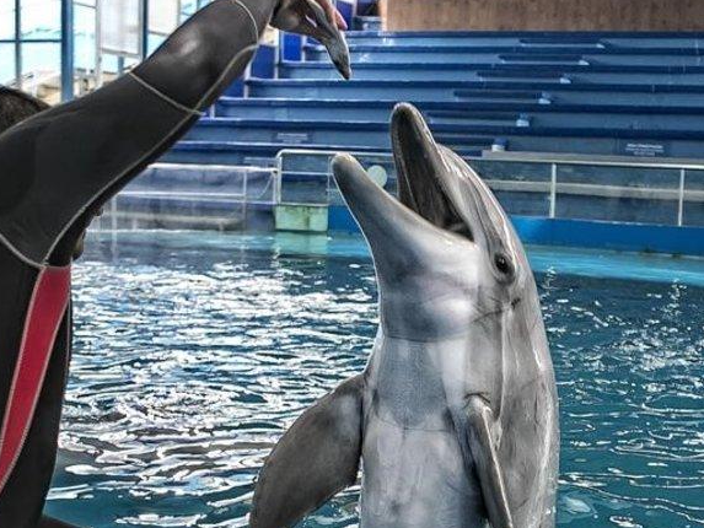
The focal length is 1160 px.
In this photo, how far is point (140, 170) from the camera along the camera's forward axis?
1.70 metres

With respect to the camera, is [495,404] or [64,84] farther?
[64,84]

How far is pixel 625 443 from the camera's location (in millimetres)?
4699

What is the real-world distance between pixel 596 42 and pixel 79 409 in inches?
606

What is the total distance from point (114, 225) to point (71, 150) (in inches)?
500

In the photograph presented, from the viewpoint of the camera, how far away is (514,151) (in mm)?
16067

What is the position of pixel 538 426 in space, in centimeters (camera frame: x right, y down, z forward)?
(38, 34, 236)

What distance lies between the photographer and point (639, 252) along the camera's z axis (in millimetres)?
13201

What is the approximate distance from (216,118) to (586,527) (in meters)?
16.3

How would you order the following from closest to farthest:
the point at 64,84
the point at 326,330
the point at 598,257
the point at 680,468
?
the point at 680,468, the point at 326,330, the point at 598,257, the point at 64,84

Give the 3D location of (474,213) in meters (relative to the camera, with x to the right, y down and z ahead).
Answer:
(0.23, -0.10, 2.21)

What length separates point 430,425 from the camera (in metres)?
2.20

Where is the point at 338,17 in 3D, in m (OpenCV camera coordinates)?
(-0.02, -0.44, 2.11)

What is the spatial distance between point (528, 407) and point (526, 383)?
51mm

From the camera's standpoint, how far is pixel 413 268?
2103 mm

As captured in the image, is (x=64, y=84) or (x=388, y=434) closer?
(x=388, y=434)

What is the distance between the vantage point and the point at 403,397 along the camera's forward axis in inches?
86.9

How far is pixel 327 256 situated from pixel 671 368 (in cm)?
598

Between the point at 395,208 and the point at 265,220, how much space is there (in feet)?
40.8

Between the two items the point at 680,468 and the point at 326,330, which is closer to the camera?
the point at 680,468

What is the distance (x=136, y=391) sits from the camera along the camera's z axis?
551 cm

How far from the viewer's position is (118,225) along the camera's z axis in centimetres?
1405

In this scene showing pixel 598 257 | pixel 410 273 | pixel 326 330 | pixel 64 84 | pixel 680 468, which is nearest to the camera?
pixel 410 273
